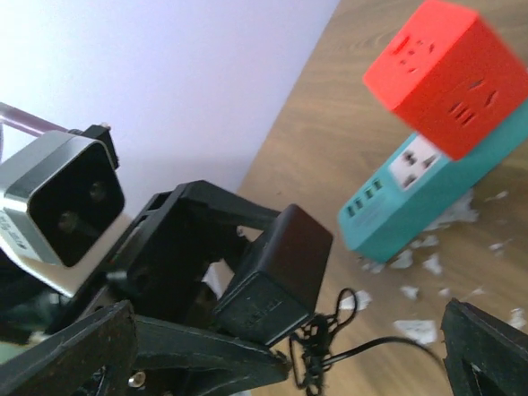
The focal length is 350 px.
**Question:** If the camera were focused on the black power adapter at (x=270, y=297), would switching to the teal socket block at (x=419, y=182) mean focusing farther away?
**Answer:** yes

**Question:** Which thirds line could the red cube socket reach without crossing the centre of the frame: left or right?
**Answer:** right

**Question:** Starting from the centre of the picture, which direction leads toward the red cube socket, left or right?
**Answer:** right

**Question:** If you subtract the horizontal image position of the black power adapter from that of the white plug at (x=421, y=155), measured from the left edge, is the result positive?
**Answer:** yes

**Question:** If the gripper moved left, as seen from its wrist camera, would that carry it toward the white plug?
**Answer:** no

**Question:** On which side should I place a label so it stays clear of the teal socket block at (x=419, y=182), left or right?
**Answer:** left

